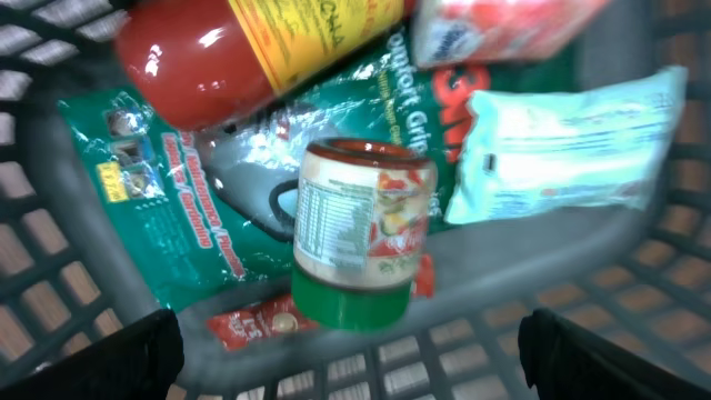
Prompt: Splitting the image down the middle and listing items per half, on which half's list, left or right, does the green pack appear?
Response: left

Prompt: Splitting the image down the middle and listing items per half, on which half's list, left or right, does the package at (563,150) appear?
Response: right

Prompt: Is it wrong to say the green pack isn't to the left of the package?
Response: yes

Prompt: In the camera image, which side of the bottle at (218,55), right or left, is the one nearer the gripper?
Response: right

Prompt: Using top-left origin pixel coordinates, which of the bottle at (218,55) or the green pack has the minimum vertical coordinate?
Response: the bottle

